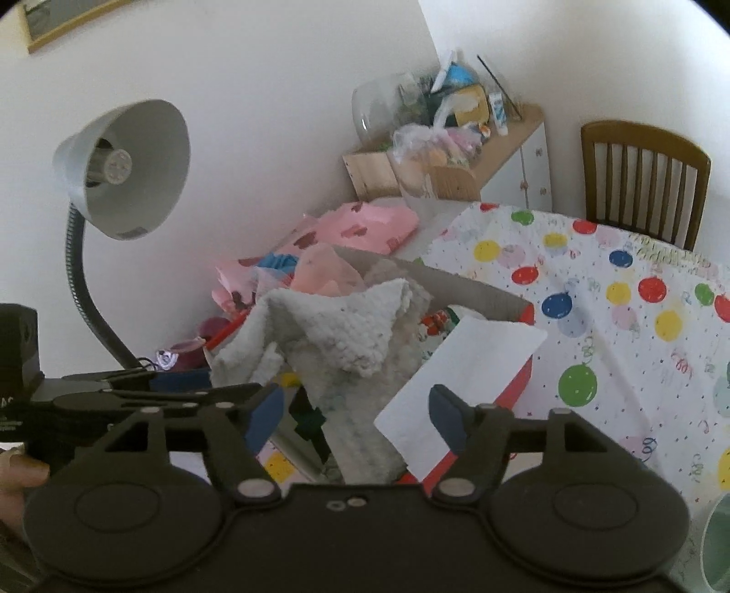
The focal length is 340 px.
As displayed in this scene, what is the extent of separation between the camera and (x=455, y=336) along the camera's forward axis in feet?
0.85

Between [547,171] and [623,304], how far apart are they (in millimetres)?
799

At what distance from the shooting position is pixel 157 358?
420mm

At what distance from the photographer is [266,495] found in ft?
0.19

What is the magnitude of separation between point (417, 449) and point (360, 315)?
10.6 centimetres

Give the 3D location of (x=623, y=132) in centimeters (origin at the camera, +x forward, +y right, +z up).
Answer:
(65.9, 76.5, 51.9)

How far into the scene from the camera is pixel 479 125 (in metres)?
0.75

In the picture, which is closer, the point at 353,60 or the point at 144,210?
the point at 144,210

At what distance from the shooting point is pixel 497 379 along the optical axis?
20.3 centimetres

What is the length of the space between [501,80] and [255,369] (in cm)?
112.7

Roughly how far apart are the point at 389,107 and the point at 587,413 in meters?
0.73

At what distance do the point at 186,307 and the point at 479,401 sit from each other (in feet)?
1.93

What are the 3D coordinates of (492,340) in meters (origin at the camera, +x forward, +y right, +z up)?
(0.233, 0.096, -0.021)

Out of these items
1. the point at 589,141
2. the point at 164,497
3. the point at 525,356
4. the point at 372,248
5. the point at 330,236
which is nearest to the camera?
the point at 164,497

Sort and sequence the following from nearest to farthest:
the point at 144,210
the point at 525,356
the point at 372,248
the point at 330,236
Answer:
the point at 525,356, the point at 144,210, the point at 372,248, the point at 330,236

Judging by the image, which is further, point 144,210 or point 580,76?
point 580,76

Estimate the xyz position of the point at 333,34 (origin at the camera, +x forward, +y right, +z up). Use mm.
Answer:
(635, -65, 684)

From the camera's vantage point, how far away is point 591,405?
0.26m

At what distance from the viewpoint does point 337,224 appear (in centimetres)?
66.2

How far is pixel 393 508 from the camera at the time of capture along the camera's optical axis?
5.6 cm

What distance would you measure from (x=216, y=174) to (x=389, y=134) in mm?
406

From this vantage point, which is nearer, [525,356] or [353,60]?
[525,356]

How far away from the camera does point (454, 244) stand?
0.51m
